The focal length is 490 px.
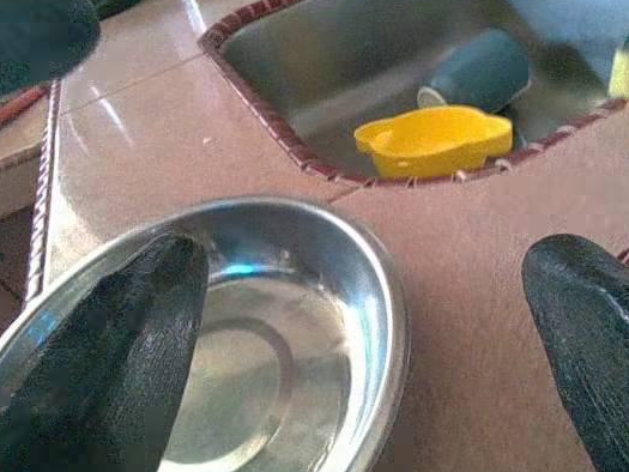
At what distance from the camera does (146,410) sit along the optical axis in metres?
0.072

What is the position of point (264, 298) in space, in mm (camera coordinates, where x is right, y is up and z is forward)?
(-20, -24, 192)

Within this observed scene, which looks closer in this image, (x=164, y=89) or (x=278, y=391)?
(x=278, y=391)

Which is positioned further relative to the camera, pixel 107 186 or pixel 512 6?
pixel 512 6

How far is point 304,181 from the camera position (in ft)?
0.797

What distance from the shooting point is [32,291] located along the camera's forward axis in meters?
0.248

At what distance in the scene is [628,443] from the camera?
6.9 centimetres

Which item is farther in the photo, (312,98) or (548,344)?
(312,98)

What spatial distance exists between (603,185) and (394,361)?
4.65 inches

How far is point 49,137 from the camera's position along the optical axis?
392 mm

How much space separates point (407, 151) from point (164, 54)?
253 mm

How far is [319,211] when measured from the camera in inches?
6.92

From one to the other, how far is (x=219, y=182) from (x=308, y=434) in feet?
0.517

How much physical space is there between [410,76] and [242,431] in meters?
0.522

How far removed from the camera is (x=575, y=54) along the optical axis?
452mm

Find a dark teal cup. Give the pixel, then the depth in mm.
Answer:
(481, 66), 456 mm

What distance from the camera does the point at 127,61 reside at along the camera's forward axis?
48.6cm

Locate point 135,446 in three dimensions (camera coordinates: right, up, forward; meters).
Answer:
(-0.025, -0.029, 0.069)
